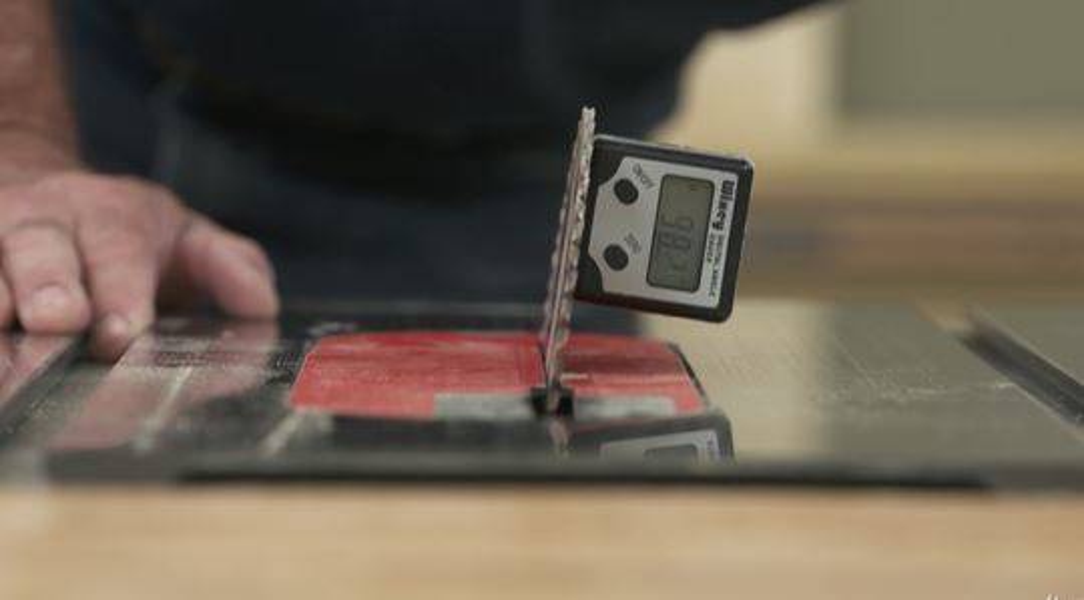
Estimate how far from the lens the digital display reading @ (681,233) is. Answer in cm. Leave out the unit.

84.3

For this image, determine the depth of the red zero-clearance insert @ (480,372). Answer in cm. Leave out the unit.

85.2

How far back from the lens is the spot at (675,33), in cm? Leave out the unit.

123.0

Say which is more distant from the camera: the saw blade @ (567,263) or the spot at (816,480).

saw blade @ (567,263)

How far is the spot at (1042,442) from me, looking through this camera, in cm? Leave out the unit.

74.6

dist the digital display reading @ (681,233) to the saw blade @ (567,263), in cm? Leave out the unit.

3.7

How far into the scene is the spot at (619,496), counting from the camera, in cm? Leave out the unit.

71.0

